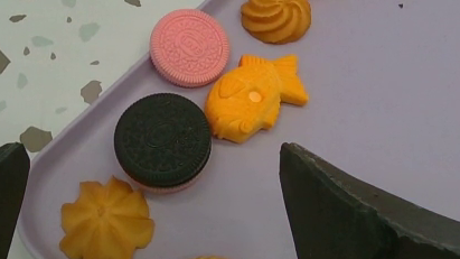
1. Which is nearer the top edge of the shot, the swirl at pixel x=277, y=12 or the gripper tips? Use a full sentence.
The swirl at pixel x=277, y=12 is nearer the top of the shot than the gripper tips.
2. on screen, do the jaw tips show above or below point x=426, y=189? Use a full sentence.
The jaw tips appear above point x=426, y=189 in the camera image.
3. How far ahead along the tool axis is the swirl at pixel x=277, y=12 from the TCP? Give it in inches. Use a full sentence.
Depth-wise, along the approach, the swirl at pixel x=277, y=12 lies in front of the fingers by 4.5 inches.
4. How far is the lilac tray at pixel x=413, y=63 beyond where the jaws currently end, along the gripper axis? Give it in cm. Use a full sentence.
Counting only the direction the gripper points, the lilac tray at pixel x=413, y=63 is ahead of the jaw tips by 8.8 centimeters.
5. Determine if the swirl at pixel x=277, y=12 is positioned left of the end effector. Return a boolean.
False
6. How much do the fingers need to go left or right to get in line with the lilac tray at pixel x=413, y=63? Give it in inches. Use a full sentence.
The lateral shift required before the jaws line up with the lilac tray at pixel x=413, y=63 is 5.5 inches right.
